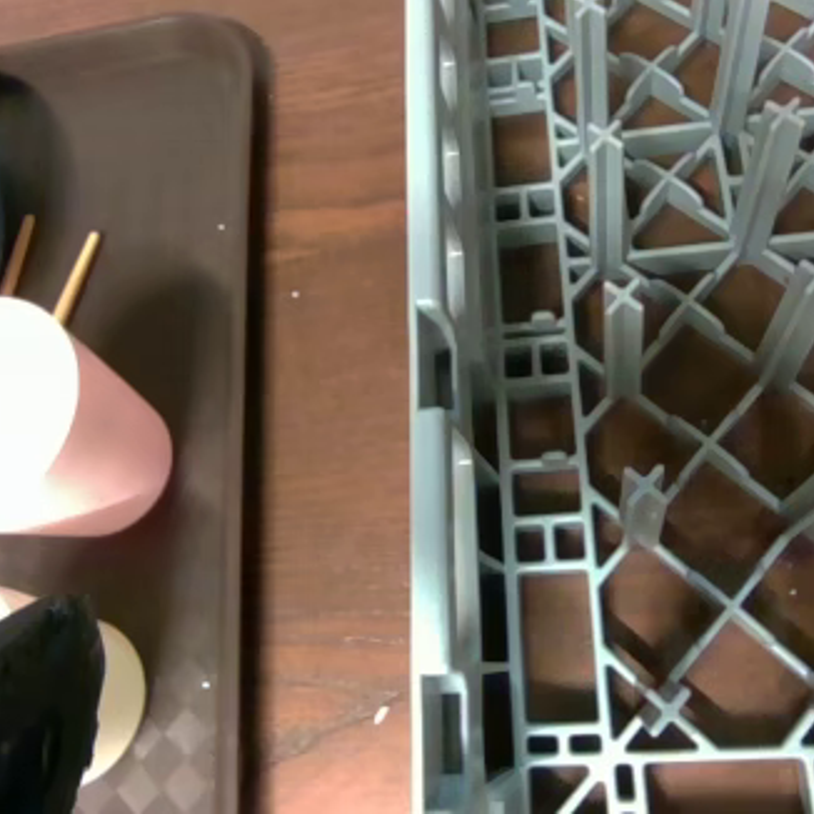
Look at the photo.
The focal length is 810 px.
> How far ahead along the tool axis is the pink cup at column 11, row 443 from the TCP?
0.141 meters.
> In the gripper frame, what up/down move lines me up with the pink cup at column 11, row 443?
Down by 0.054 meters.
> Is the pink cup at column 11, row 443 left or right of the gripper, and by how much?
Left by 0.142 meters.
